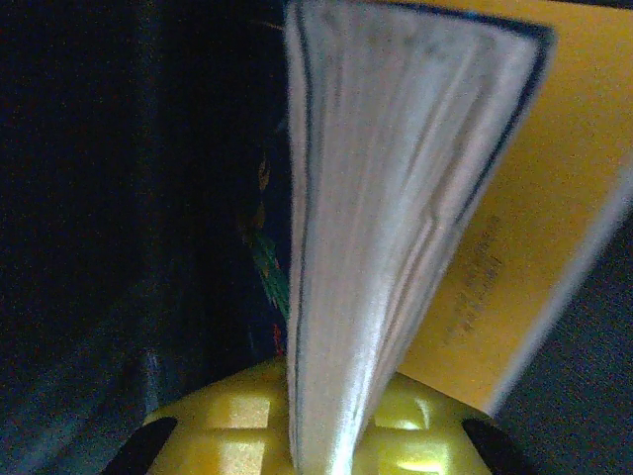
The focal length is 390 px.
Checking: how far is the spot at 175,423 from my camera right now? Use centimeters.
approx. 6.3 centimeters
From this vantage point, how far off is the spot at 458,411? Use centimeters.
approx. 6.6 centimeters
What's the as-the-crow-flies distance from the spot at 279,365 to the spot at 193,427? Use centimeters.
approx. 2.5 centimeters
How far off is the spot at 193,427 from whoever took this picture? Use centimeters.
approx. 6.2 centimeters
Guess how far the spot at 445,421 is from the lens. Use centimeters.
approx. 6.4 centimeters
